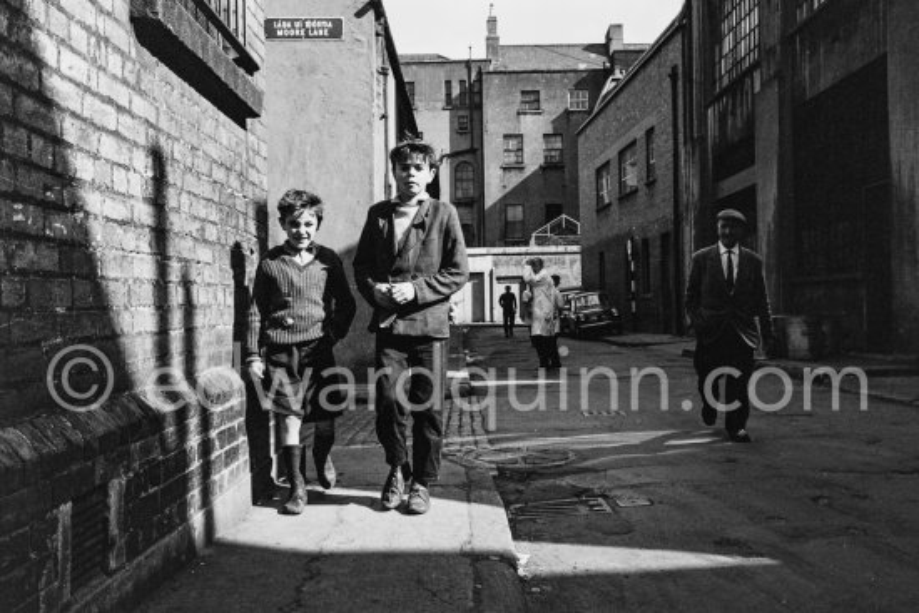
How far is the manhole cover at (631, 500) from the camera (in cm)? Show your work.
Edge pixels: (613, 500), (651, 501)
Actual size: about 21.4 cm
Size in pixels = sqrt((651 - 613)^2 + (501 - 500)^2) = 38 px
Focal length: about 830 px
Depth = focal length * actual size / size in pixels = 830 * 21.4 / 38 = 467.4 cm
